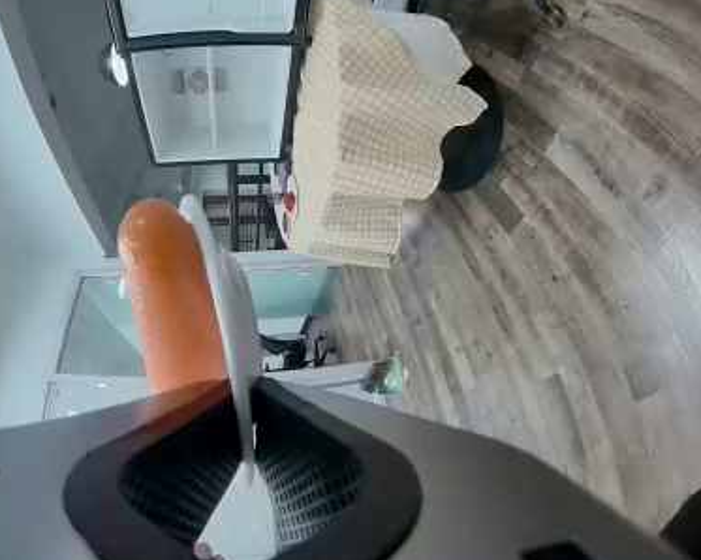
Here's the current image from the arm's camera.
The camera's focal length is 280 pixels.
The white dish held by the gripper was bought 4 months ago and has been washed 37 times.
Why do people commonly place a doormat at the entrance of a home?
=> A doormat helps remove dirt and moisture from shoes before people walk inside.
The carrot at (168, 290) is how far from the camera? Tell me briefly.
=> 8.1 cm, roughly.
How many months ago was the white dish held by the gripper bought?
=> The white dish was bought 4 months ago.
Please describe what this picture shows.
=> A gripper holds the rim of a white dish with an orange, carrot-like object on it, in a room with a wood-patterned floor, a cloth-covered table and glass partitions.
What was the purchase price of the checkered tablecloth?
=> The price of the tablecloth cannot be determined from the photo.
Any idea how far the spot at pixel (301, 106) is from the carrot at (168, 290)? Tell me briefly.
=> ~78.6 cm
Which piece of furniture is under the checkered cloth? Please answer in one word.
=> Table
